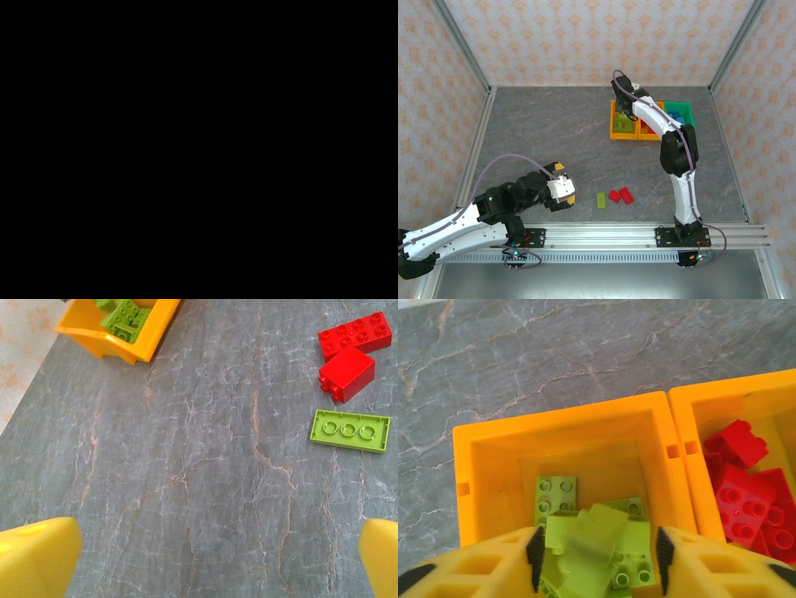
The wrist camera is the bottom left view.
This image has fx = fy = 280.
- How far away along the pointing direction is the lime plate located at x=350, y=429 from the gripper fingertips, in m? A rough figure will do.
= 0.17
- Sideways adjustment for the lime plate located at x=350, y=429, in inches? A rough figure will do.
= right: 5
